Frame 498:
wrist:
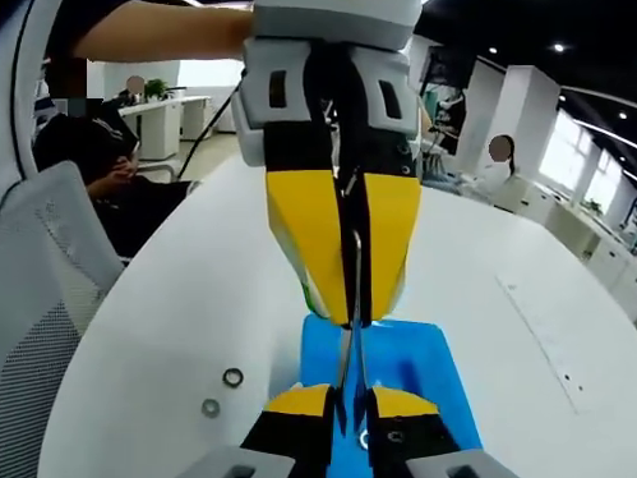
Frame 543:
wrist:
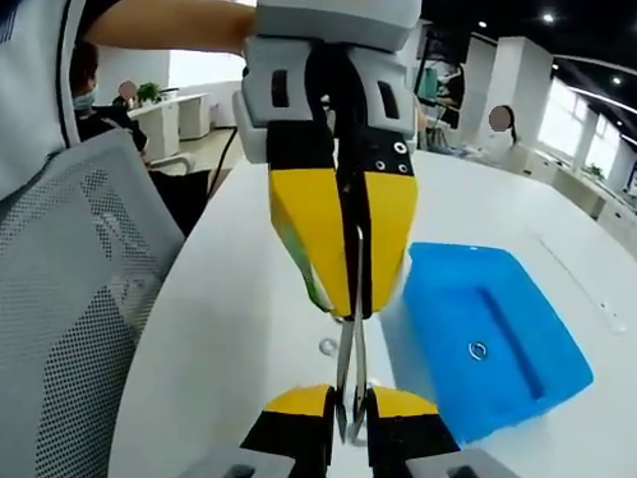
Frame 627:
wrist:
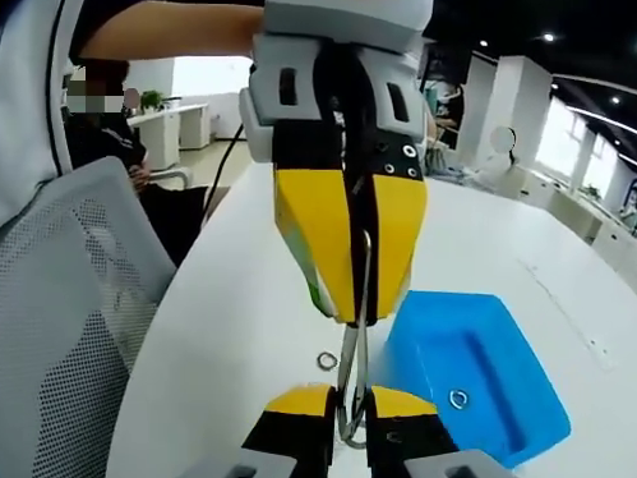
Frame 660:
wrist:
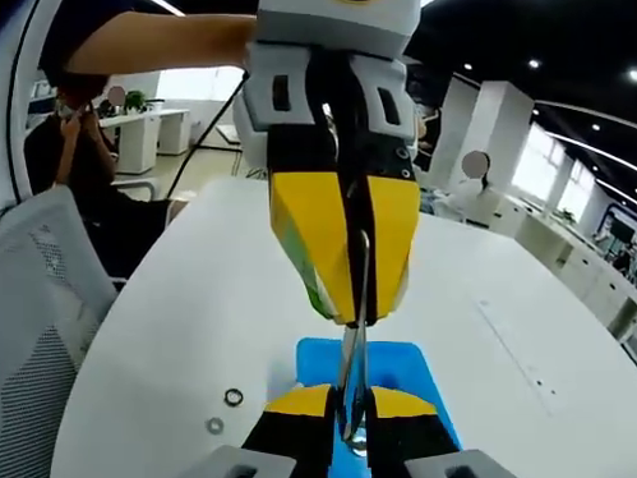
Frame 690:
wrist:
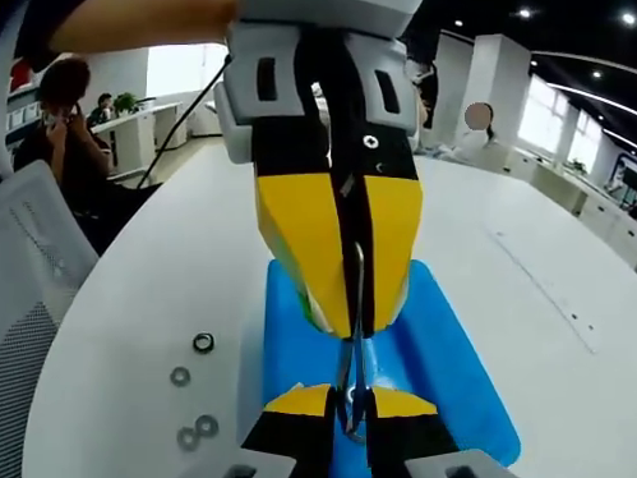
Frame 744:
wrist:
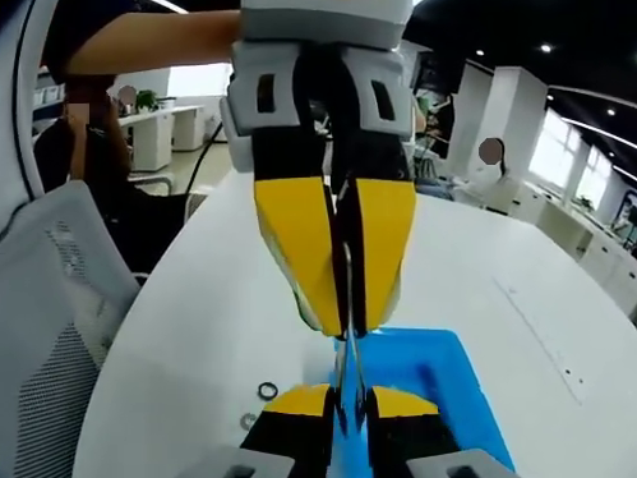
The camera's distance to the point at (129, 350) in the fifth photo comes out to 0.167 metres.
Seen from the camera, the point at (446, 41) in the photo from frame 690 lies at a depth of 3.130 metres.
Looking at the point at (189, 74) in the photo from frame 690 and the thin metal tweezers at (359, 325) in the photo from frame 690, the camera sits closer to the thin metal tweezers at (359, 325) in the photo from frame 690.
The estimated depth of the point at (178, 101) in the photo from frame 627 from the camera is 3.523 metres.
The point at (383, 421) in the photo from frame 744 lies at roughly 0.072 metres from the camera.
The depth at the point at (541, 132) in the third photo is 2.988 metres.
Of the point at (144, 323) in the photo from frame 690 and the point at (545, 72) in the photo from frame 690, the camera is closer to the point at (144, 323) in the photo from frame 690.
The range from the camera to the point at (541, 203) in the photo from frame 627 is 2.307 metres.
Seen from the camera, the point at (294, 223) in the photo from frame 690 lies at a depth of 0.072 metres.
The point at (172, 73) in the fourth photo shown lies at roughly 3.407 metres from the camera.
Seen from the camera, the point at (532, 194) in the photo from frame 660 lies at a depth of 3.816 metres.
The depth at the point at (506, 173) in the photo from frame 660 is 3.509 metres.
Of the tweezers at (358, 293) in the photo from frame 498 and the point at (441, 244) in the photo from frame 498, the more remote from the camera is the point at (441, 244) in the photo from frame 498.
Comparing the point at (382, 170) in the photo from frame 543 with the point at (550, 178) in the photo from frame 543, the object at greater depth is the point at (550, 178) in the photo from frame 543.
